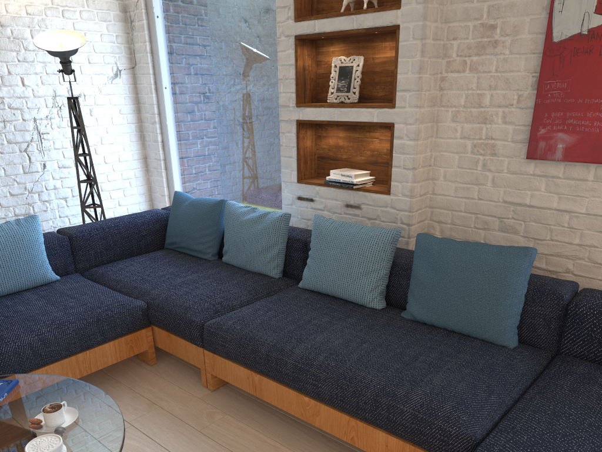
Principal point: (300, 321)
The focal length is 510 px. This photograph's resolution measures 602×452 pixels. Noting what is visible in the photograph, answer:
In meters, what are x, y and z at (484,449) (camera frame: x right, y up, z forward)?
(0.58, -0.40, 1.62)

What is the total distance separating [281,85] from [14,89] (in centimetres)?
200

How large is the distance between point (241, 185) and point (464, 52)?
6.39ft

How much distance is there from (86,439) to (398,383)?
1106 millimetres

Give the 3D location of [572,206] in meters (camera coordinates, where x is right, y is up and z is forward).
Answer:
(1.26, 0.53, 2.39)

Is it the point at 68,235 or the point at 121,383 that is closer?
the point at 121,383

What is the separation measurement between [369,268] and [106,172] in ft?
9.24

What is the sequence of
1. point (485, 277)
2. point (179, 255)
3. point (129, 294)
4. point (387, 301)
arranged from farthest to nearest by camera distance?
point (179, 255) > point (129, 294) > point (387, 301) > point (485, 277)

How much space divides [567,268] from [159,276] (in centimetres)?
222

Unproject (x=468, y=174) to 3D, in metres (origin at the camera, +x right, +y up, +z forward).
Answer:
(0.87, 0.76, 2.66)

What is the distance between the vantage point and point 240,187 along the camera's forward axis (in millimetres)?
3977

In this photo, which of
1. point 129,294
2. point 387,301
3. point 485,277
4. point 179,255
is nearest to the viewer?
point 485,277

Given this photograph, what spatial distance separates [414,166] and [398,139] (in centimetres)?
17

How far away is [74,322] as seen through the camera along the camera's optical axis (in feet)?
8.38

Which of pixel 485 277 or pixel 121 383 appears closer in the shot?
pixel 485 277

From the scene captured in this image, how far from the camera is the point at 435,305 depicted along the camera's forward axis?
2307 millimetres

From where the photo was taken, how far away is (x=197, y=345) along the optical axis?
2611 mm

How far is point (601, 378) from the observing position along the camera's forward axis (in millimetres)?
1928

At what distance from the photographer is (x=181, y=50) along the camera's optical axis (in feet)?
12.9

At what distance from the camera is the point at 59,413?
1.72 m

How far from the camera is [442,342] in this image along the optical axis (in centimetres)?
220

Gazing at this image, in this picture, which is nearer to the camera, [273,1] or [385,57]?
[385,57]

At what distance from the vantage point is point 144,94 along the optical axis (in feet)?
13.9
